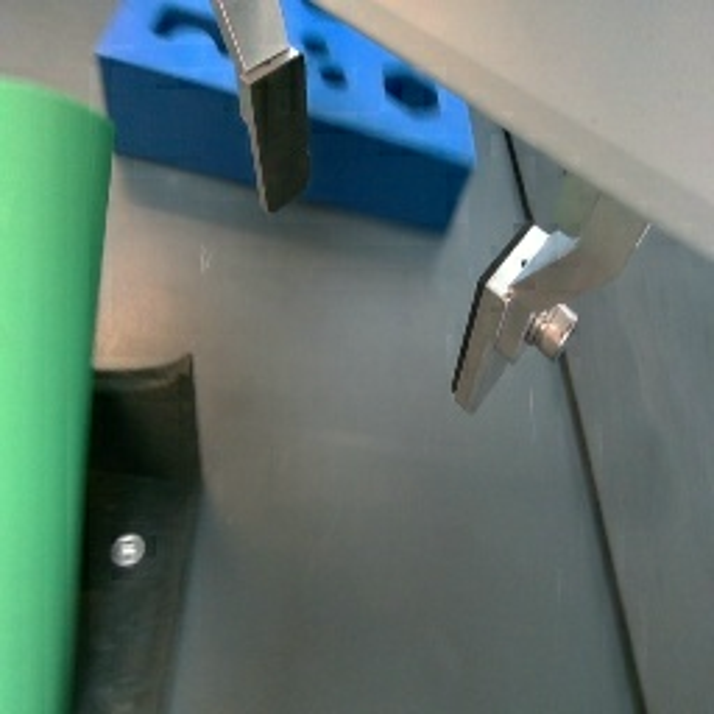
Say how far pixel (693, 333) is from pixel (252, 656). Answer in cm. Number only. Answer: 25.9
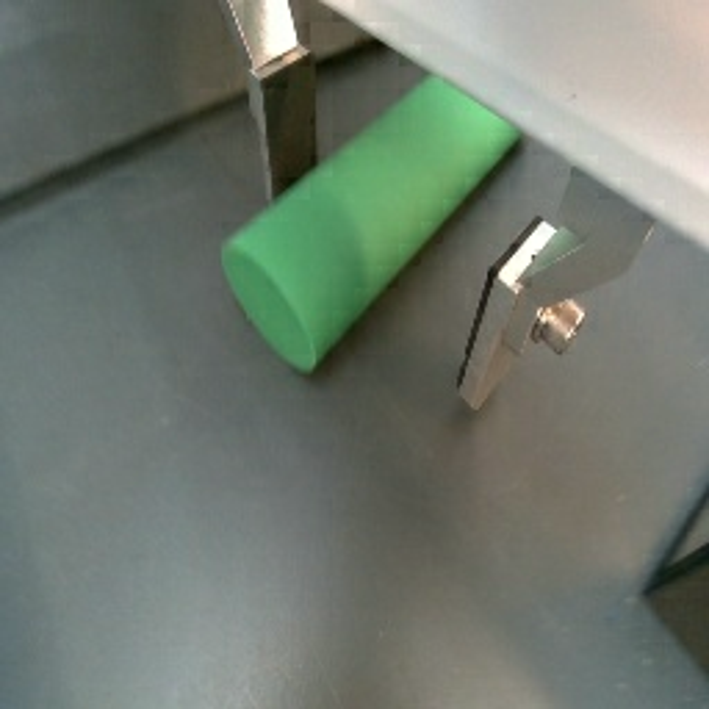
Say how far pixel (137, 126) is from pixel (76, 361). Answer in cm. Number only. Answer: 8.6
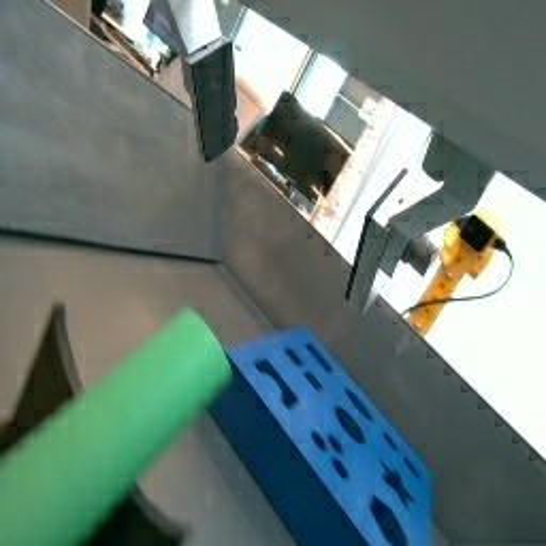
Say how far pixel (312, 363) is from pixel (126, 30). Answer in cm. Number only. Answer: 378.4
